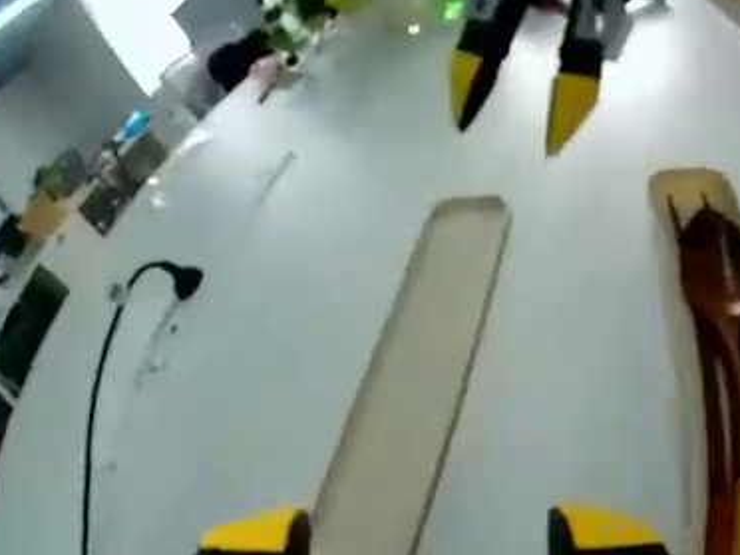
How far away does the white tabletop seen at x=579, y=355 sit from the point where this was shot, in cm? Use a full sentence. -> The white tabletop seen at x=579, y=355 has a depth from the camera of 17.2 centimeters.
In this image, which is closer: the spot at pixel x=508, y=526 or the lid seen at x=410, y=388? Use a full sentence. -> In the depth comparison of the spot at pixel x=508, y=526 and the lid seen at x=410, y=388, the closer one is the spot at pixel x=508, y=526.
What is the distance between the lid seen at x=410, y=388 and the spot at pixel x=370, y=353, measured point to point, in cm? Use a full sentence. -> Between the lid seen at x=410, y=388 and the spot at pixel x=370, y=353, the distance is 3.4 centimeters.
